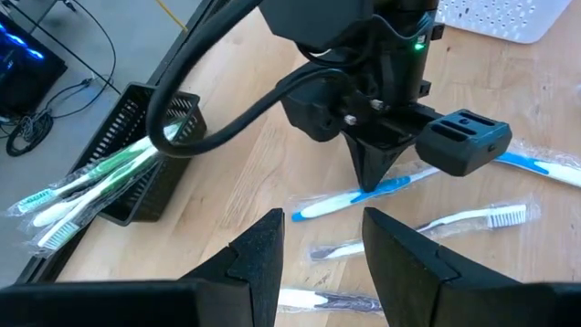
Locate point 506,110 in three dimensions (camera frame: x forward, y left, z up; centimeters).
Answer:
(28.7, -21.3, 5.3)

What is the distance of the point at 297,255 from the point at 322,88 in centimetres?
16.1

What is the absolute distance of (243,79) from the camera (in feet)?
1.296

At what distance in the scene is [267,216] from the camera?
9.7cm

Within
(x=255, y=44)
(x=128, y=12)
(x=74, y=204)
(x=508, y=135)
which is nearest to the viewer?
(x=508, y=135)

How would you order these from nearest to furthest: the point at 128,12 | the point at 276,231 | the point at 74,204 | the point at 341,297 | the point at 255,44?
1. the point at 276,231
2. the point at 341,297
3. the point at 74,204
4. the point at 255,44
5. the point at 128,12

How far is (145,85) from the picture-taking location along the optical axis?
1.159 ft

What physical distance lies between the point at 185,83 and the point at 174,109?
72 mm

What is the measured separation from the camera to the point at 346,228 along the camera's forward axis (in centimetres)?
27.9

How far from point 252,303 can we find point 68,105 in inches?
90.69

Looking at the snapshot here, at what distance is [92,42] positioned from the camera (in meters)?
2.084

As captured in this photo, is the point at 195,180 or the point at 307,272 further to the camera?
the point at 195,180

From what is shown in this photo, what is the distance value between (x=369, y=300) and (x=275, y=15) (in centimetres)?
22.8

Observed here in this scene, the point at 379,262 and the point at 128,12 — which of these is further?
the point at 128,12

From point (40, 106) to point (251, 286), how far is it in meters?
2.518

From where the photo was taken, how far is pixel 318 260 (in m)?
0.273

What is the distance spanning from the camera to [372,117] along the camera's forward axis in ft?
0.737

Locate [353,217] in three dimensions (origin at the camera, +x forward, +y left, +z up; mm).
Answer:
(282, -60, -52)

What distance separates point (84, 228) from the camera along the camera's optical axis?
1.153 feet

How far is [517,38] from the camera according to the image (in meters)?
0.309

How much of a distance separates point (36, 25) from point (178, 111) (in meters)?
2.648

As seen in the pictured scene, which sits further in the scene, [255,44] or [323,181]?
[255,44]

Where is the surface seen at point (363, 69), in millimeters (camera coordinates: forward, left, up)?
(203, -50, 64)
